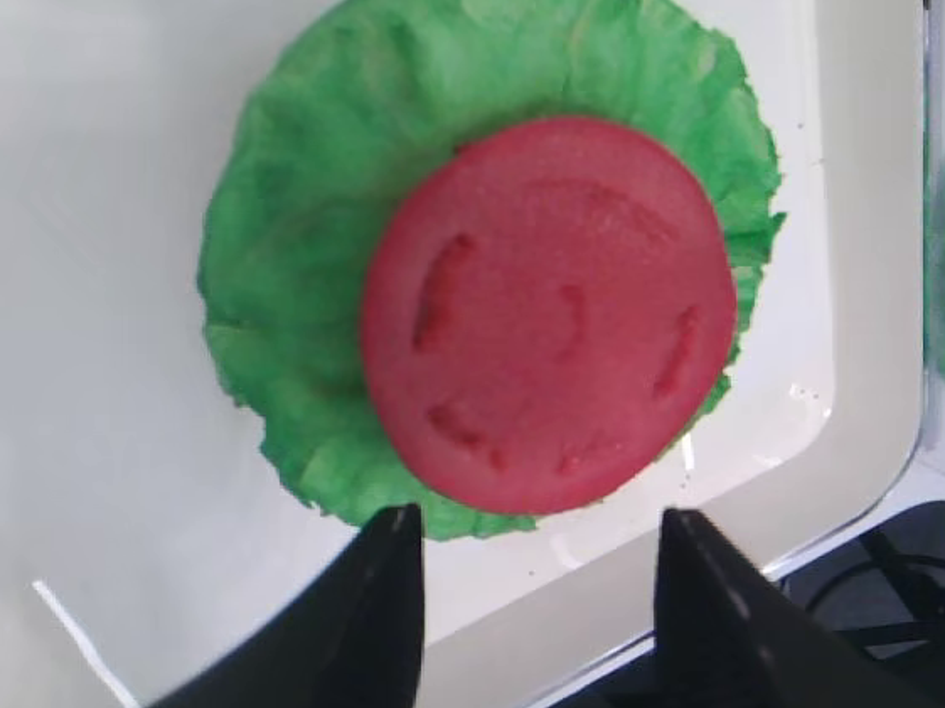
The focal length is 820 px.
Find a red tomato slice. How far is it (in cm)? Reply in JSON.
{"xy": [551, 312], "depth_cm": 15.7}
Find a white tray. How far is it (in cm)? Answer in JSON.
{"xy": [130, 321], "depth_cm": 15.7}
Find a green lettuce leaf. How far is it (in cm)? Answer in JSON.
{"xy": [315, 204], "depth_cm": 14.3}
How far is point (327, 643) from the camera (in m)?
0.081
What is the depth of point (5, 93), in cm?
13.6
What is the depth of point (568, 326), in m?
0.159
